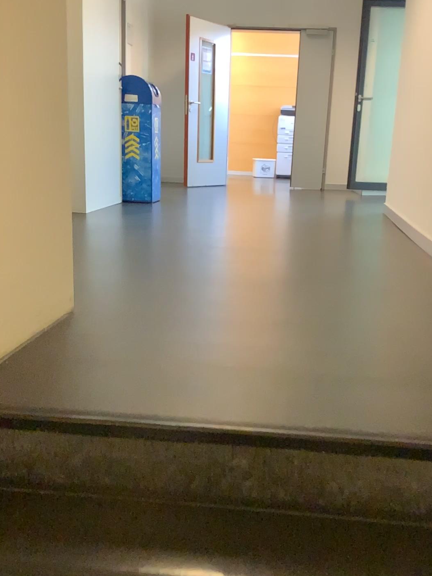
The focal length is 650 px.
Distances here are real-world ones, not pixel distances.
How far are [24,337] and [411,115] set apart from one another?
296 cm

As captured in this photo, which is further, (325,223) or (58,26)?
(325,223)

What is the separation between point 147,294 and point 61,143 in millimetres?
630

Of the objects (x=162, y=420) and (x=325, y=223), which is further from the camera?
(x=325, y=223)

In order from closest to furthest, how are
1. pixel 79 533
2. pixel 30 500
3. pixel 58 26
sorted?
pixel 79 533
pixel 30 500
pixel 58 26

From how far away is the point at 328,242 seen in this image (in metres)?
3.81

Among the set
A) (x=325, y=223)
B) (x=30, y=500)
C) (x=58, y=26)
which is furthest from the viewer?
(x=325, y=223)

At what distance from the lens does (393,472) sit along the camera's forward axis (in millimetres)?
1261

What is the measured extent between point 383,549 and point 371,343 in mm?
775

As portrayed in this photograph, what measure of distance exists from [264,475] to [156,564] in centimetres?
29

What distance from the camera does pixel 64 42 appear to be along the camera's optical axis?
1990 mm

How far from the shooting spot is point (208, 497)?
51.4 inches

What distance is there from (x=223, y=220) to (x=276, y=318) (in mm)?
2602

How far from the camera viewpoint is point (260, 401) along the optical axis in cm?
141

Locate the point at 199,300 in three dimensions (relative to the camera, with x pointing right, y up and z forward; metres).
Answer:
(-0.06, -0.04, 2.33)

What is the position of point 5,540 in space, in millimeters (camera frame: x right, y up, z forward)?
(-378, -454, 1173)

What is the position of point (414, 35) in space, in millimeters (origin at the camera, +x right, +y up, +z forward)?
(1182, 1495, 3913)

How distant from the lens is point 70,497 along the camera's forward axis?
1309mm

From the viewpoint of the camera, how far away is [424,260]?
335cm

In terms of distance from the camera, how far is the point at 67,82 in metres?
2.09

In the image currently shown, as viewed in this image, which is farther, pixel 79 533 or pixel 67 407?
pixel 67 407

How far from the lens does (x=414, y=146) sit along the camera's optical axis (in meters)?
3.85

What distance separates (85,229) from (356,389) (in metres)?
2.73
